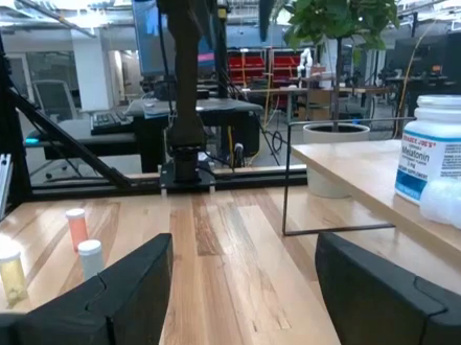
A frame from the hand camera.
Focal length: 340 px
- Distance, please: fingertips to the white bottle at 441,142. In inches, please.
= 8.3
